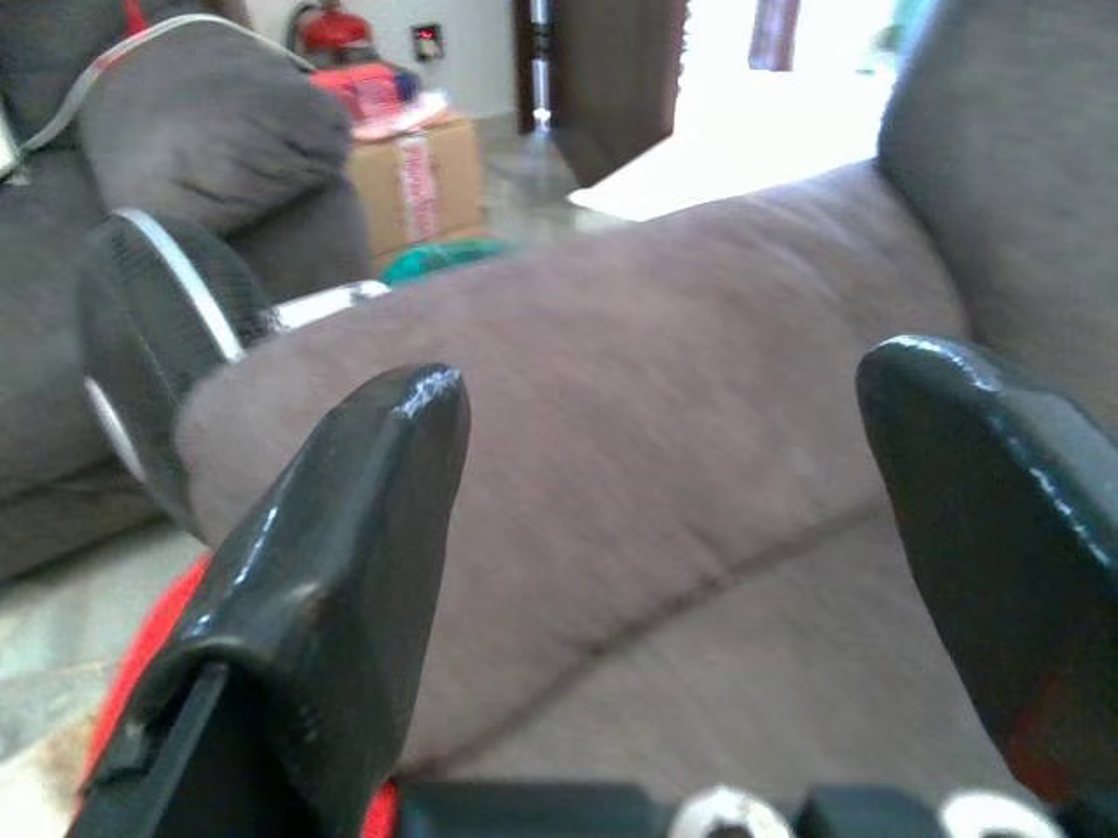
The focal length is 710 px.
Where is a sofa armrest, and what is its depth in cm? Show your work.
Location: (200, 95)
Endpoints: (98, 182), (304, 79)
Span in pixels = √((304 − 98)² + (182 − 79)²) = 230 px
Real span ≈ 26.8 cm
Depth = focal length × real span ÷ span in pixels = 710 × 26.8 ÷ 230 = 82.7 cm
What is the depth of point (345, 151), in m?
0.824
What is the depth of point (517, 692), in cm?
38.9
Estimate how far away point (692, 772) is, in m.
0.368
